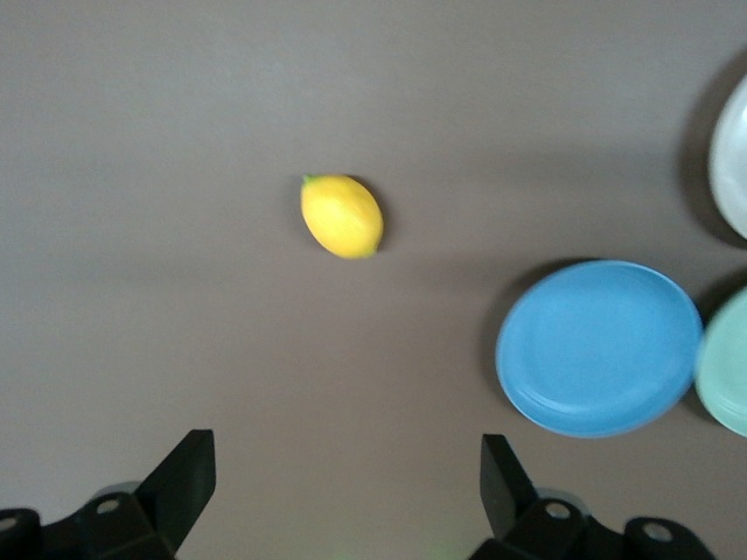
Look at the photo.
[request] Would panning the wrist camera slightly left bring the blue plate @ (598, 347) nearer the image centre? Return JSON.
[reply] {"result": "no"}
[request] If the photo were flipped horizontally, which side would the blue plate @ (598, 347) be on, left or right? Return JSON.
[reply] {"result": "left"}
